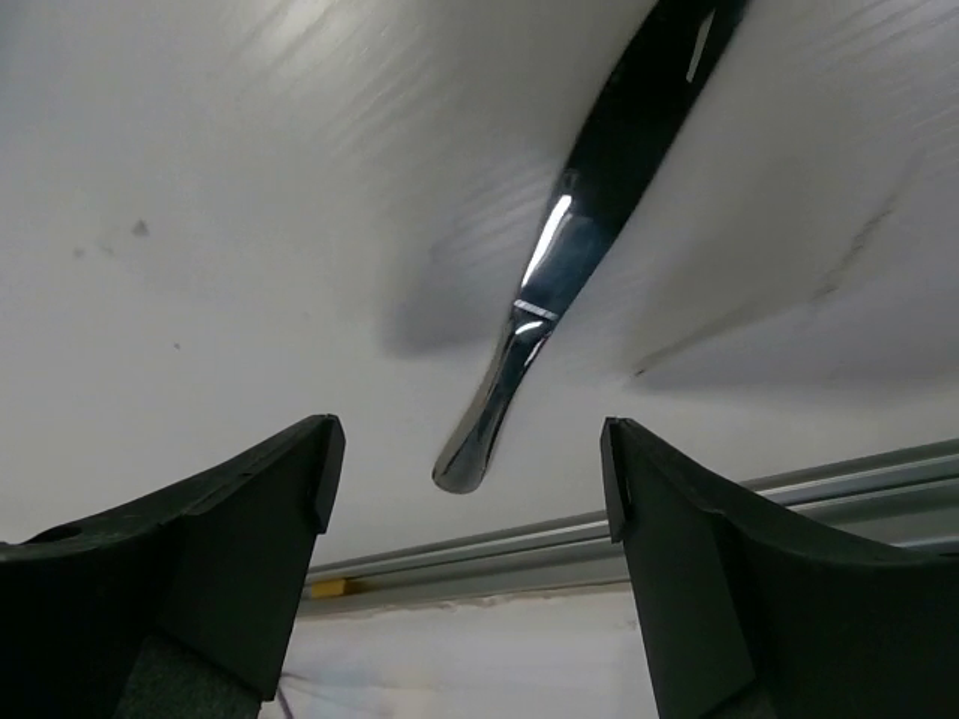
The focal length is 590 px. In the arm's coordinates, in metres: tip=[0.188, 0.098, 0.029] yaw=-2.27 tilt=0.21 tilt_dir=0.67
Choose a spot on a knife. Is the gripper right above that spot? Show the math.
Knife: pixel (667, 63)
Spot straight below the gripper: (487, 370)
Offset right in the picture ≈ 0.031 m
Offset up in the picture ≈ 0.084 m
Picture right, in the arm's axes = (cos(yaw), sin(yaw)) = (cos(-2.27), sin(-2.27)) = (-0.644, -0.765)
Picture up, in the arm's axes = (-sin(yaw), cos(yaw)) = (0.765, -0.644)
Move = offset right × picture right + offset up × picture up = 0.031 × (-0.644, -0.765) + 0.084 × (0.765, -0.644) = (0.044, -0.078) m
Target = tip + move = (0.188, 0.098) + (0.044, -0.078) = (0.232, 0.020) m
Length of the move = √(0.044² + (-0.078)²) = 0.090 m
Lined up (within 0.02 m)? 0.090 ≥ 0.02, so no
